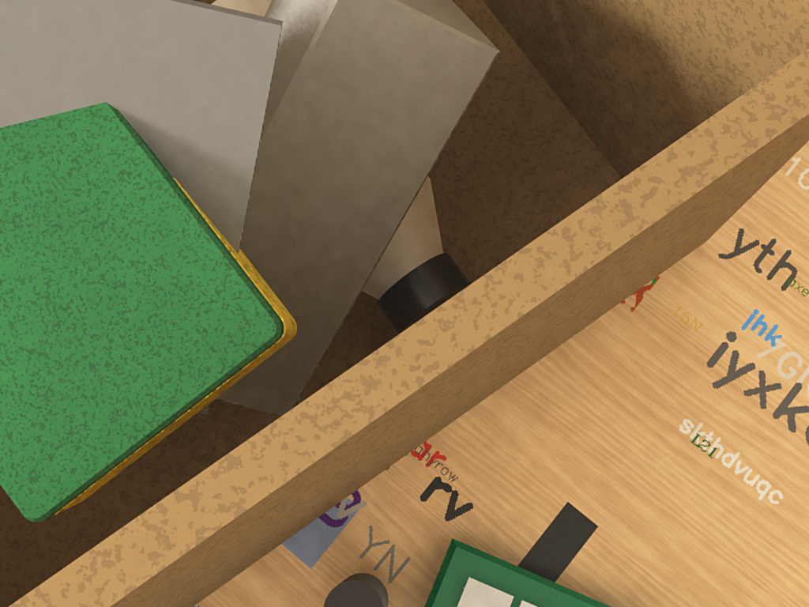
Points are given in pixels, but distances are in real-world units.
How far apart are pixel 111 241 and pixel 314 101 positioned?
0.231ft

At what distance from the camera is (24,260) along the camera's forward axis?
24.7 centimetres

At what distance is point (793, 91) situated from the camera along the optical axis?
0.24 m

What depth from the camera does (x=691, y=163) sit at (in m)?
0.24

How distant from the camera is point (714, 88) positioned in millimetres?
303

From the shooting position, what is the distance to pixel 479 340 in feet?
0.76

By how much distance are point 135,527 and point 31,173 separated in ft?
0.27

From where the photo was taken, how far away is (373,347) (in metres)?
0.40

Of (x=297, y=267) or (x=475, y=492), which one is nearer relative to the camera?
(x=297, y=267)

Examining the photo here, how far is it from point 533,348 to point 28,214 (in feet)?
0.50

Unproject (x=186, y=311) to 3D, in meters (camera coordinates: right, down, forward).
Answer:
(-0.048, 0.002, 0.246)

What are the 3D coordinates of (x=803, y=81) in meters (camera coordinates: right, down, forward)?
(0.086, -0.048, 0.240)

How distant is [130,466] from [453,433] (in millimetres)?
114

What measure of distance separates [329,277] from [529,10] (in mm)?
134

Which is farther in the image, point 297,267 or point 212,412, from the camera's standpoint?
point 212,412

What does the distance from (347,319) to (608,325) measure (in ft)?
0.31

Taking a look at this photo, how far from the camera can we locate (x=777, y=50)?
0.864ft

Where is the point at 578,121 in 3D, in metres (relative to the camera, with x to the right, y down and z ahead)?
(0.064, -0.067, 0.413)

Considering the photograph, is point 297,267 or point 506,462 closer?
point 297,267

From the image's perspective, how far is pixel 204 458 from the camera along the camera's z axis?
392 mm

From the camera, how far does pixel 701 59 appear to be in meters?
0.30
